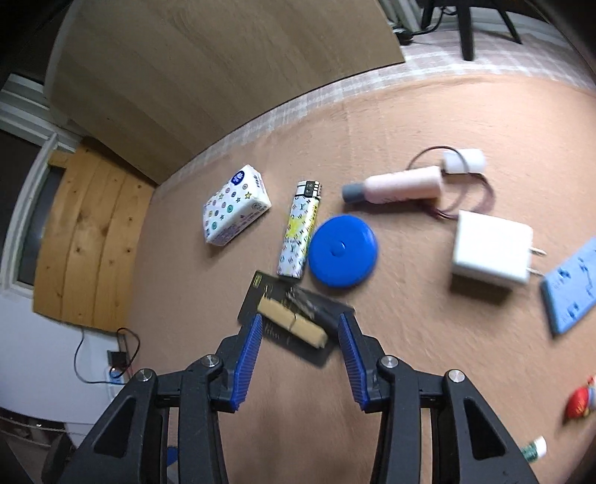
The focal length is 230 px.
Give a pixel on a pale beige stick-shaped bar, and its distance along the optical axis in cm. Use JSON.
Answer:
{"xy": [292, 325], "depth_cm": 15.8}

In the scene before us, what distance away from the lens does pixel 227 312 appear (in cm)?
21.7

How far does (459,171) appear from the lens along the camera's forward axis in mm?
119

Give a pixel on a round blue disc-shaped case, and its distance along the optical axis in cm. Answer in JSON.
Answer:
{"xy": [343, 251], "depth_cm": 15.1}

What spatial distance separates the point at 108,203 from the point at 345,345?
1.930 ft

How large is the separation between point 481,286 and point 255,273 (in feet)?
0.596

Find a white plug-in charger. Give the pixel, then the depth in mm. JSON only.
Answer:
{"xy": [491, 251], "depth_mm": 89}

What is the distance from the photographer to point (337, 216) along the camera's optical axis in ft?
0.524

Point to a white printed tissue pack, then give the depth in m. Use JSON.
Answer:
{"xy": [234, 205], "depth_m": 0.206}

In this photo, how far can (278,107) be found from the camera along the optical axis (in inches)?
10.63

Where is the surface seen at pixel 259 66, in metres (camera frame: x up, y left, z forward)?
(0.242, 0.050, 0.210)

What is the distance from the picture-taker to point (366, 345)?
0.088 meters

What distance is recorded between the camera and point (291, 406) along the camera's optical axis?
15.5cm

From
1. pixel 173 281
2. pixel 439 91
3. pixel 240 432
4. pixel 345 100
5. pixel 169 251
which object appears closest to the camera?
pixel 439 91

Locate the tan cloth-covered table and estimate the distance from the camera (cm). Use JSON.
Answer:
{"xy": [428, 123], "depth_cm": 14.5}

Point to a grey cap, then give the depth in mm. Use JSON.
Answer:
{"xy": [353, 193], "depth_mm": 156}

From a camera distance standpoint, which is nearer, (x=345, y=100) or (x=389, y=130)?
(x=389, y=130)

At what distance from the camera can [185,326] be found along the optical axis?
0.257m

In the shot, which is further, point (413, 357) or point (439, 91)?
point (439, 91)

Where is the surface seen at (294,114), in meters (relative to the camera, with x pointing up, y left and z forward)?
(0.179, 0.006, 0.244)

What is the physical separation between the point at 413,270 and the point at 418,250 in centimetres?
1.4

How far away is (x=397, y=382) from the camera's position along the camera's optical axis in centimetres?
6.4

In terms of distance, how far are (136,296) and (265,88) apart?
0.453 m
